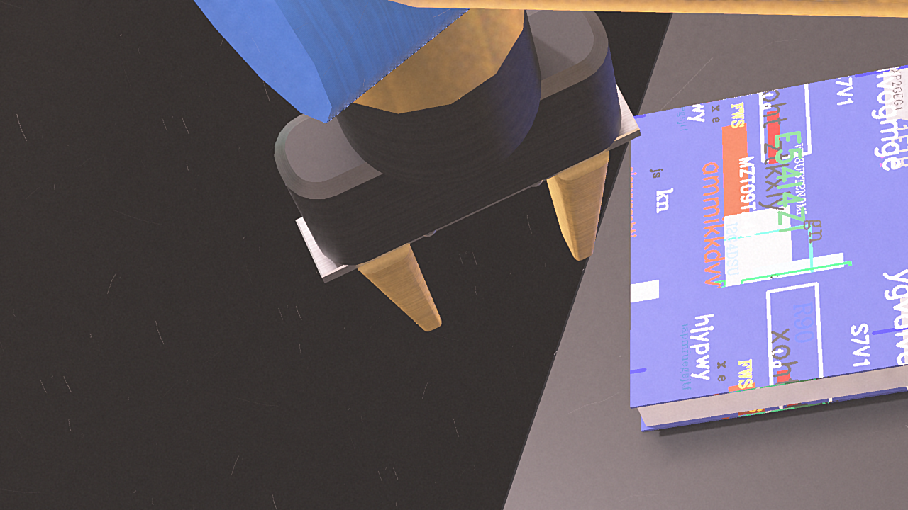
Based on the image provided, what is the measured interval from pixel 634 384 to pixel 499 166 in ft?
0.986

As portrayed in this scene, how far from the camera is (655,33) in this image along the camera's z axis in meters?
2.127

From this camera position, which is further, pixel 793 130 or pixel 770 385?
pixel 793 130

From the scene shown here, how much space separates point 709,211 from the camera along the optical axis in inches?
42.76

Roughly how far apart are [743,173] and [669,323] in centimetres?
7.7

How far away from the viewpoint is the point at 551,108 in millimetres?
738

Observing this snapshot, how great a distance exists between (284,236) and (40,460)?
0.271 m

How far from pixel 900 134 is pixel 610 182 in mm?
981

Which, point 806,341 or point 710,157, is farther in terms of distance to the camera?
point 710,157

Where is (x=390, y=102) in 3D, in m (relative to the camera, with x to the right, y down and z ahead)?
(-0.015, -0.037, 0.660)

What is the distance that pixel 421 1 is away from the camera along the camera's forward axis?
1.858ft

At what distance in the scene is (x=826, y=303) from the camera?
1038 millimetres

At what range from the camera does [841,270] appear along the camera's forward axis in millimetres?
1046

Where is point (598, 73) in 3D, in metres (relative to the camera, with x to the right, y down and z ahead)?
(0.039, -0.049, 0.734)

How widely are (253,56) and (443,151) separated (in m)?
0.085

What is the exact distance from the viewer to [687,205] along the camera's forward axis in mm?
1092

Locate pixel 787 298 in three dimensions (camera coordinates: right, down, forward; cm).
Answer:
(12.8, 1.7, 104.6)

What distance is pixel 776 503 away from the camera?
1.010m

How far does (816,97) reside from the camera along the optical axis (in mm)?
1105

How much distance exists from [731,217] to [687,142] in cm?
4.7
